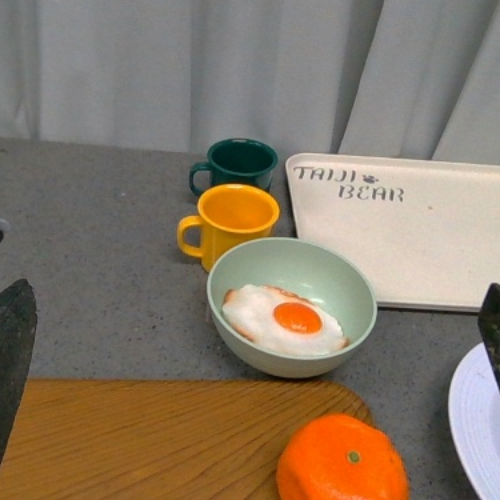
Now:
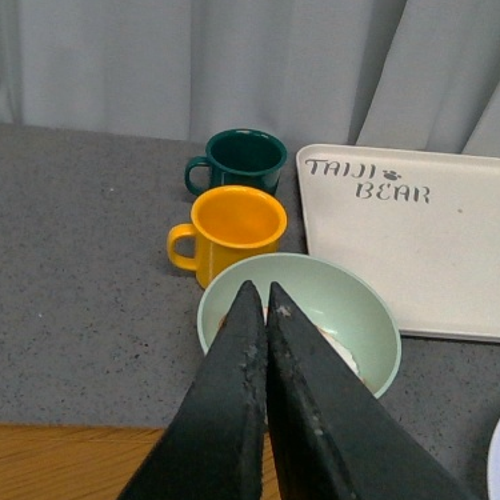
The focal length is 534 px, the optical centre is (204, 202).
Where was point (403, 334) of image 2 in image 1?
[381, 305]
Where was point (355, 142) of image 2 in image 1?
[337, 150]
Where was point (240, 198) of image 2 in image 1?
[239, 193]
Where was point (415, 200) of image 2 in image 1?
[390, 199]
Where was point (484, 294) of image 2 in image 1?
[450, 274]
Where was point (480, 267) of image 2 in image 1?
[447, 253]
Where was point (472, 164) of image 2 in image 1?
[440, 169]
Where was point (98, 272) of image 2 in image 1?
[116, 261]
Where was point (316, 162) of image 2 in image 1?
[303, 168]
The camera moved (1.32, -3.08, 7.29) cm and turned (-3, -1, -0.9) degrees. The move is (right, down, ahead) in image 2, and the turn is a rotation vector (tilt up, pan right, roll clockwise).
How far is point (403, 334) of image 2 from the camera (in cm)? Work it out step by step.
Match in image 1: (381, 305)
Lens distortion: small
With the camera's turn undone = (381, 305) rotated by (3, 1, 0.9) degrees = (388, 280)
Parallax in y = 280 - 334 = -54 px
Pixels from centre = 280 - 202 = 78 px
Depth = (focal length * move down - pixels from centre * move ahead) / parallax = (534 * (-3.08) - 78 * 7.29) / (-54) = (-1644.72 - 568.62) / (-54) = -2213.34 / (-54) = 41.0 cm
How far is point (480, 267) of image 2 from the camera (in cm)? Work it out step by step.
Match in image 1: (447, 253)
Lens distortion: small
With the camera's turn undone = (447, 253) rotated by (3, 1, 0.9) degrees = (457, 229)
Parallax in y = 229 - 267 = -38 px
Pixels from centre = 229 - 202 = 27 px
Depth = (focal length * move down - pixels from centre * move ahead) / parallax = (534 * (-3.08) - 27 * 7.29) / (-38) = (-1644.72 - 196.83) / (-38) = -1841.55 / (-38) = 48.5 cm
